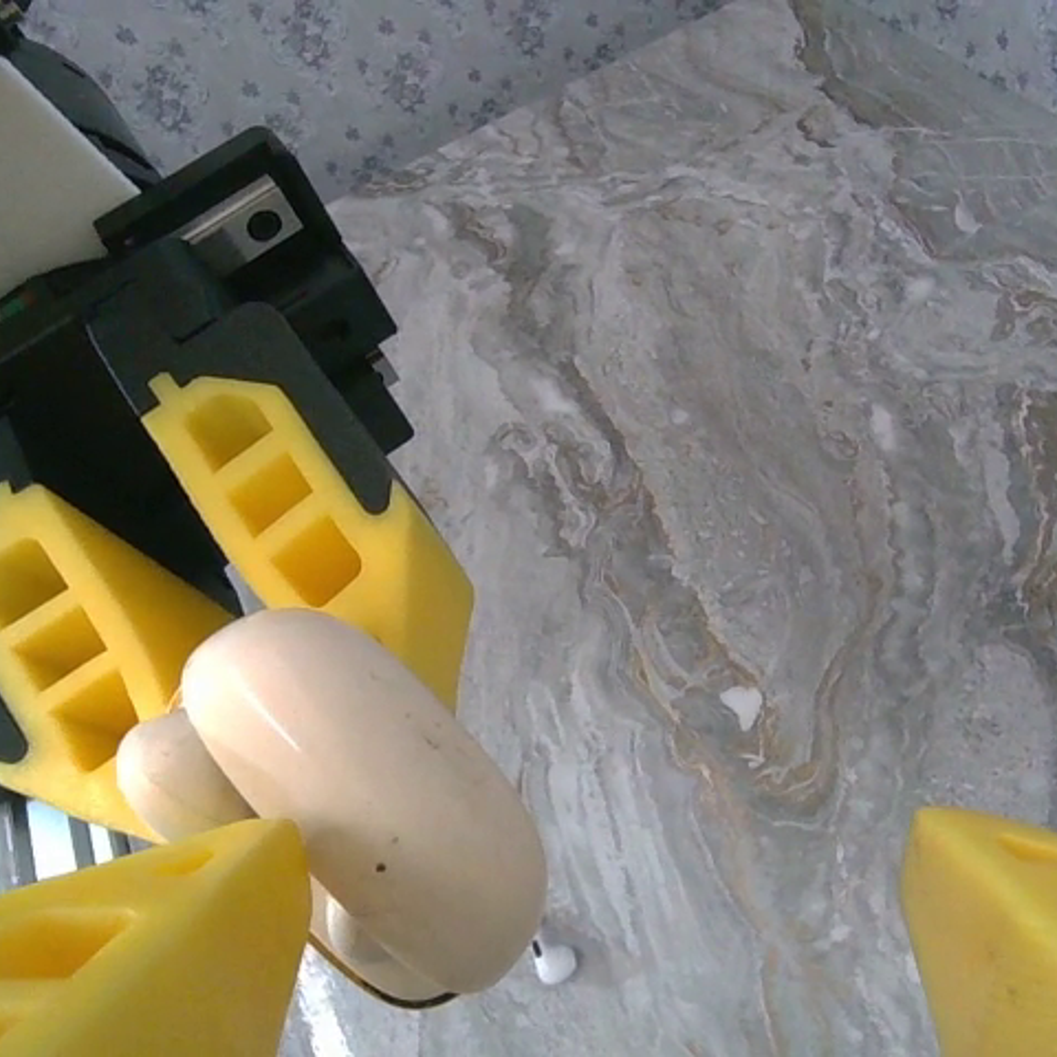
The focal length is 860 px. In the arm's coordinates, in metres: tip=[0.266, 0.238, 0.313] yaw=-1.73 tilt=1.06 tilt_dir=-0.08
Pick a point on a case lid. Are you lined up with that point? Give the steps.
Case lid: pixel (362, 793)
Spot straight below the gripper: (708, 1042)
Offset right in the picture ≈ -0.024 m
Offset up in the picture ≈ 0.005 m
Picture right, in the arm's axes = (cos(yaw), sin(yaw)) = (cos(-1.73), sin(-1.73)) = (-0.159, -0.987)
Picture up, in the arm's axes = (-sin(yaw), cos(yaw)) = (0.987, -0.159)
Move = offset right * picture right + offset up * picture up = -0.024 * (-0.159, -0.987) + 0.005 * (0.987, -0.159) = (0.009, 0.023) m
Goal = tip + move = (0.266, 0.238) + (0.009, 0.023) = (0.275, 0.261) m
Length of the move = sqrt(0.009^2 + 0.023^2) = 0.025 m
Lined up (within 0.02 m)? 0.025 >= 0.02, so no
